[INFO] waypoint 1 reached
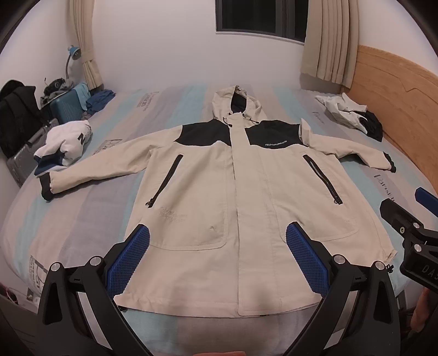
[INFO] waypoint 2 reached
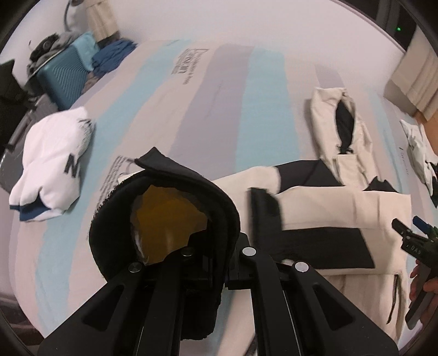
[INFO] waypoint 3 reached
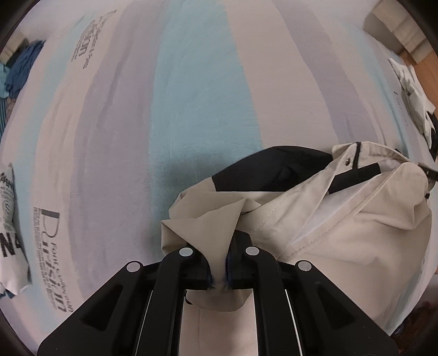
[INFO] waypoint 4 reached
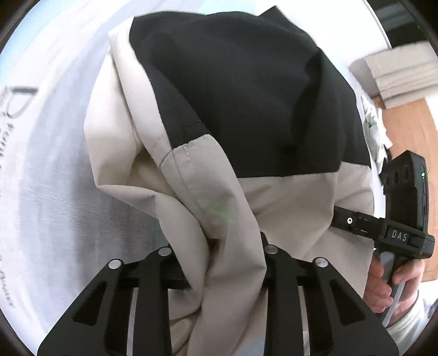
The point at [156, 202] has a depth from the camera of 8 cm.
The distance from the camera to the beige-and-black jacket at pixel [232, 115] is 10 cm.
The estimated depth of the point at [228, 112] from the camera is 10 cm.
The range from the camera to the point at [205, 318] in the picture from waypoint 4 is 6 cm.
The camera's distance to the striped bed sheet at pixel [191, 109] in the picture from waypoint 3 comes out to 22 cm.
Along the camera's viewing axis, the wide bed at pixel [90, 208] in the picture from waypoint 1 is 33 cm out.
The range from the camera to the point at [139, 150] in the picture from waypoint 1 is 48 cm.
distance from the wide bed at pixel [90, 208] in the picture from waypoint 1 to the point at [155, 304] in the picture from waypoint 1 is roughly 29 cm
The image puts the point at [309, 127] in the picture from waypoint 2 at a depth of 40 cm.
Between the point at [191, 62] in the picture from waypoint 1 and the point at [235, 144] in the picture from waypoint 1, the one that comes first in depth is the point at [235, 144] in the picture from waypoint 1.
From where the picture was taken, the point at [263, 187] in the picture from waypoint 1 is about 37 cm away.
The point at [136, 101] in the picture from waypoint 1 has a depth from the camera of 93 cm.
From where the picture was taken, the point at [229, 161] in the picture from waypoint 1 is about 45 cm away.
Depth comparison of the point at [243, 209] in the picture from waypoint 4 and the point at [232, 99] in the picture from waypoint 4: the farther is the point at [232, 99] in the picture from waypoint 4.
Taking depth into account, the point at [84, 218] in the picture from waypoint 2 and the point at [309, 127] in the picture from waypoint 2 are 59 cm apart.
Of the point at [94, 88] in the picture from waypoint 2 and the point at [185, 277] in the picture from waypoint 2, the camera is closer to the point at [185, 277] in the picture from waypoint 2.
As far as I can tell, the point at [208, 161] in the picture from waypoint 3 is 21 cm from the camera.
